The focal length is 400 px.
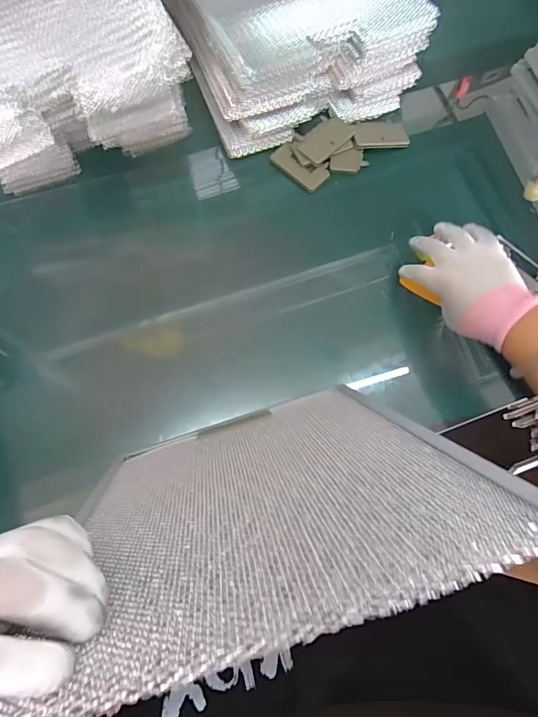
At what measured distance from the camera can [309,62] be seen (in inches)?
20.08

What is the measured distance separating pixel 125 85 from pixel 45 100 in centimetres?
9.7

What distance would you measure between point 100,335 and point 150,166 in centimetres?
39.1

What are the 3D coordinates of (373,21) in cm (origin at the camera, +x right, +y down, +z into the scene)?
(13.7, -44.1, 52.9)

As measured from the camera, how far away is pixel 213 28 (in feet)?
1.76

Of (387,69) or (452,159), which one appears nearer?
(387,69)

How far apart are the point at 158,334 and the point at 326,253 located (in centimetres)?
43.3

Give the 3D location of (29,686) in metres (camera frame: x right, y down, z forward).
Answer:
(-0.089, 0.122, 0.150)

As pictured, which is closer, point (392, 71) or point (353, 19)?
point (353, 19)

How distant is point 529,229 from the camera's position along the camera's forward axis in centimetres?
61.5

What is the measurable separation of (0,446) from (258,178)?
0.62 meters

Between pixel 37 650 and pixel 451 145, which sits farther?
pixel 451 145

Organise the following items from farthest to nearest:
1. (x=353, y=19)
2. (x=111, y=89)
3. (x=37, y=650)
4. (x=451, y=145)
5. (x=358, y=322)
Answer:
(x=358, y=322), (x=451, y=145), (x=353, y=19), (x=111, y=89), (x=37, y=650)

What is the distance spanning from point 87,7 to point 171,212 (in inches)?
12.92

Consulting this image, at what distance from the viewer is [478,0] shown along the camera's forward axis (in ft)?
2.33

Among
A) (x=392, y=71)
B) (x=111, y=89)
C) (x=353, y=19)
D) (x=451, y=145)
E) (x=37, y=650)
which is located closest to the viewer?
(x=37, y=650)

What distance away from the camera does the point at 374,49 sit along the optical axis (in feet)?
1.78

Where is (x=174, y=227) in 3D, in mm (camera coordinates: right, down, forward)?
(-175, -244, 749)

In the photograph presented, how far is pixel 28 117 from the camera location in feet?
1.43

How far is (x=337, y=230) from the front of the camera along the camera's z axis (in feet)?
2.85

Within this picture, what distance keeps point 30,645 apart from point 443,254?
0.50 metres

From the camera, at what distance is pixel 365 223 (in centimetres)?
85.3

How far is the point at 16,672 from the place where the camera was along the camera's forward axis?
5.94 inches
